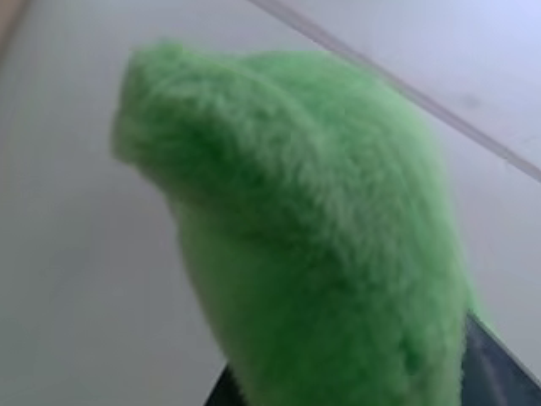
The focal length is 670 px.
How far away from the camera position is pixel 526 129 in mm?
256

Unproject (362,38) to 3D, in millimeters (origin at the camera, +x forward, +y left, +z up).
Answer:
(246, -34, 60)

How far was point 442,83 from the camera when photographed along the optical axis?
0.821 feet

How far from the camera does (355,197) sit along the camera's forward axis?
6.2 cm

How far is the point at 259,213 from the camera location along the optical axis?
6.0 cm

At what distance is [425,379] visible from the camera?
2.28 inches

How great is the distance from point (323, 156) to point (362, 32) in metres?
0.196

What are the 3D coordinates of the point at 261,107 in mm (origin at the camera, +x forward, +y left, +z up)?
(63, 1, 9)

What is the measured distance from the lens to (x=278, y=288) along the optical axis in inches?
2.40

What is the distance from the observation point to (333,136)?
65 millimetres

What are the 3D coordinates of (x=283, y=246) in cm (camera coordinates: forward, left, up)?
(6.0, -0.1, -0.4)

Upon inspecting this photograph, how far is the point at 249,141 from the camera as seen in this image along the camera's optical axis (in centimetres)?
6.1

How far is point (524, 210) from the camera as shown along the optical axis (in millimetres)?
233
